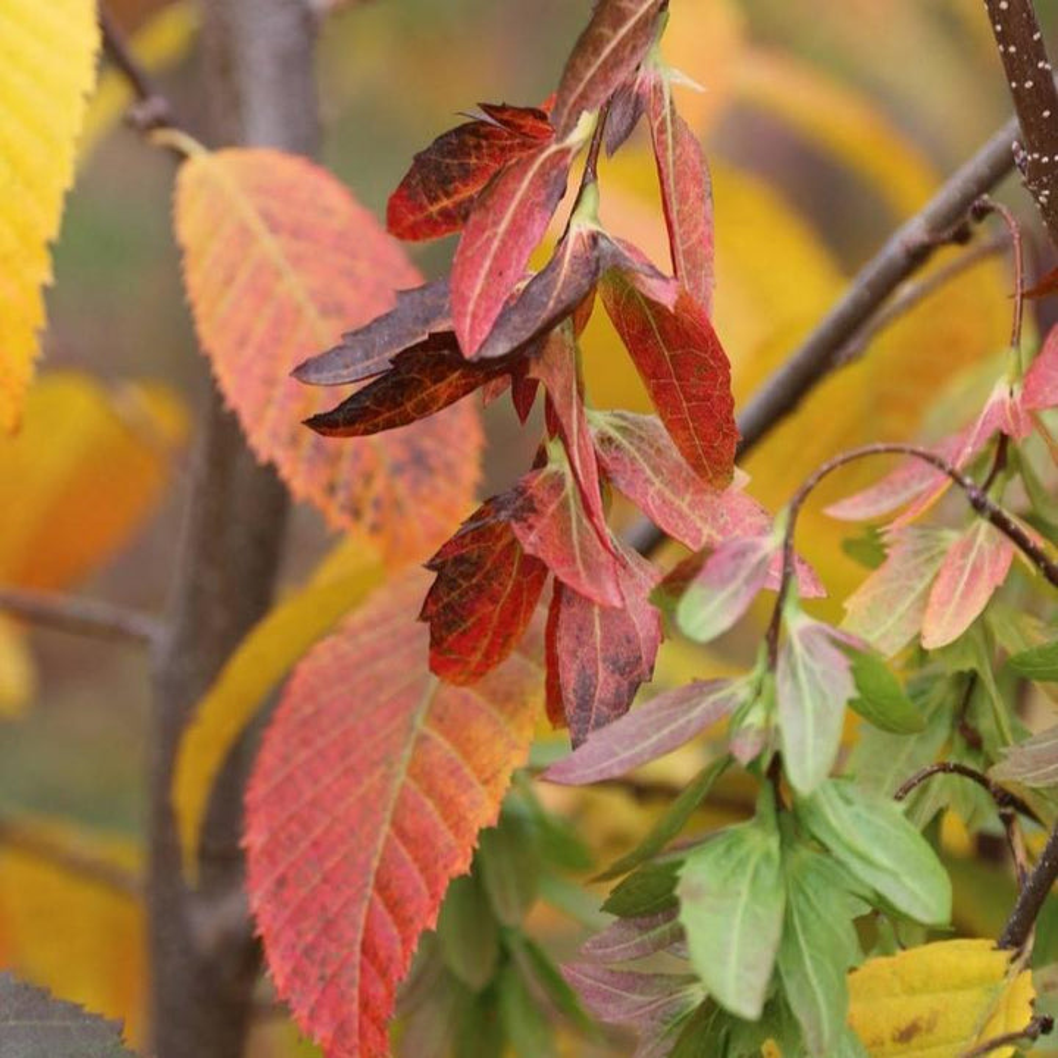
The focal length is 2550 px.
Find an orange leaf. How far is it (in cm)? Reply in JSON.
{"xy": [294, 312], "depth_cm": 54.1}
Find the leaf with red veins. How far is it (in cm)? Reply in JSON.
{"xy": [682, 191], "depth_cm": 40.9}
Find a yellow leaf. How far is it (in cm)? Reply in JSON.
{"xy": [260, 678], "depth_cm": 54.4}
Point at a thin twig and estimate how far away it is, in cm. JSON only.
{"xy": [863, 300], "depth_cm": 51.8}
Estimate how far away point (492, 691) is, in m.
0.492
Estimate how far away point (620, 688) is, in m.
0.408
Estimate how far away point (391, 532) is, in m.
0.525
